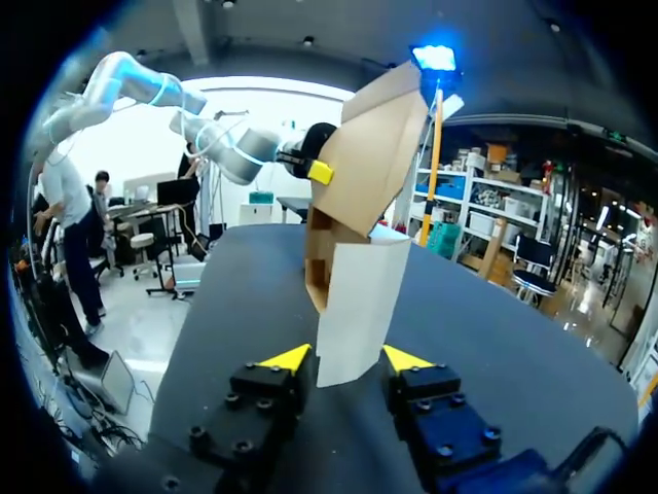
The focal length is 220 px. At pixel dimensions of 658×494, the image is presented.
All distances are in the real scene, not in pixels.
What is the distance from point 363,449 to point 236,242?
57.7cm

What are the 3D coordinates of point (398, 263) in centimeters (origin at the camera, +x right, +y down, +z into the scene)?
(4.4, 0.0, 16.8)

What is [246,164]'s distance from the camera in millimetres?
443

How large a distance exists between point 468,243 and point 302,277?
2.995m

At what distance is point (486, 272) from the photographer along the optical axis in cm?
208.7

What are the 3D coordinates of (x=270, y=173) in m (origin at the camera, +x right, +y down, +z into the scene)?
(-1.016, -1.263, 2.695)

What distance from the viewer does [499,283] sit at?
83.32 inches

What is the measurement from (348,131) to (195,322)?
0.319 metres

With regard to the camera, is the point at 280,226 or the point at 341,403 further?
the point at 280,226

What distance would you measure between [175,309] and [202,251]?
52.2 cm

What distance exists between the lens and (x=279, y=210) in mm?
2827

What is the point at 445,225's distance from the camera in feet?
8.285

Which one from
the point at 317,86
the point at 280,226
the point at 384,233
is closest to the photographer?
the point at 384,233

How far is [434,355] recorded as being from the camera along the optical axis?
0.233m

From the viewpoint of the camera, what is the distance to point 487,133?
2.370 metres

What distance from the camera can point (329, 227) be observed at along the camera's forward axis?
1.150ft

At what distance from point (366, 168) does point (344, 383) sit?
202 mm

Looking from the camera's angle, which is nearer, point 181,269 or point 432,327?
point 432,327

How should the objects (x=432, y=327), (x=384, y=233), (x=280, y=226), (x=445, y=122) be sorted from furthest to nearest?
1. (x=445, y=122)
2. (x=280, y=226)
3. (x=432, y=327)
4. (x=384, y=233)

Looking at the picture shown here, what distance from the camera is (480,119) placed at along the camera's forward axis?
7.527 ft

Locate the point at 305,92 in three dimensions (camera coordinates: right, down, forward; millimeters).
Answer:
(-589, -2667, 2520)

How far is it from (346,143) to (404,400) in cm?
26.5
